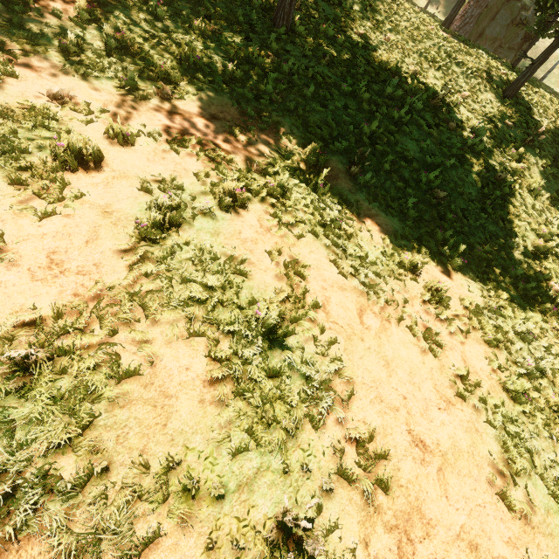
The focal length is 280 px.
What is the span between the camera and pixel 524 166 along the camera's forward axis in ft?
36.6

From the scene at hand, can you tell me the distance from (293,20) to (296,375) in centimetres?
1280

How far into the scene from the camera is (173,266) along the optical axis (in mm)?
4066

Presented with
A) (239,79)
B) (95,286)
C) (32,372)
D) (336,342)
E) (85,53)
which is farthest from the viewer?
(239,79)

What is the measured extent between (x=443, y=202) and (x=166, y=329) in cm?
878

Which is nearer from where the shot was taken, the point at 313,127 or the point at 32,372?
the point at 32,372

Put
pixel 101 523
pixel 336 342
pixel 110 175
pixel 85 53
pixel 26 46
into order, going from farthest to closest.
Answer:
pixel 85 53 → pixel 26 46 → pixel 110 175 → pixel 336 342 → pixel 101 523

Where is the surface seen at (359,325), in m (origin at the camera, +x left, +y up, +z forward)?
(-1.38, -0.79, 4.84)

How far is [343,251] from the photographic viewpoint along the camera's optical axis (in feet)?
19.2

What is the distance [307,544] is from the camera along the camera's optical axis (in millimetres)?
2523

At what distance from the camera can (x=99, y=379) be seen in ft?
9.78

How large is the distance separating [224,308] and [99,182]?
2964 mm

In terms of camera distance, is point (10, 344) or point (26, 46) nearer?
point (10, 344)

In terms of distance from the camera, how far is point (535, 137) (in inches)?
467

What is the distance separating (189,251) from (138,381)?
1.94 meters

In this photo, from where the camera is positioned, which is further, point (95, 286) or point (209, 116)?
point (209, 116)

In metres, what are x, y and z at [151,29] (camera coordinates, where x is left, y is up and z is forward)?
(3.59, 7.01, 7.83)

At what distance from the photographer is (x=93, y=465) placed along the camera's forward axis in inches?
103

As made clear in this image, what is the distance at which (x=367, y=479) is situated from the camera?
3428 mm

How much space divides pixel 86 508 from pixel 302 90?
402 inches

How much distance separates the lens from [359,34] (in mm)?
11742

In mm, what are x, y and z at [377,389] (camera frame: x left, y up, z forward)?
(-1494, -1667, 4250)

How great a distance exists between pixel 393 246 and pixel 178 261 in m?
4.91
